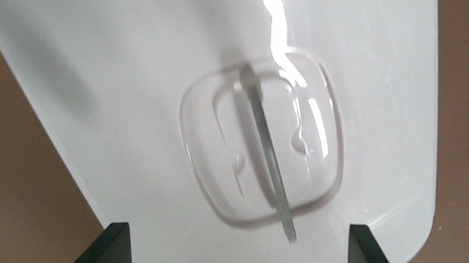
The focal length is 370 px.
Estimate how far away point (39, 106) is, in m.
0.200
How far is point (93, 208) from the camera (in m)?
0.233
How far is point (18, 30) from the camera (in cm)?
17.9
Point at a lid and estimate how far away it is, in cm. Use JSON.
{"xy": [146, 15], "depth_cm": 18.6}
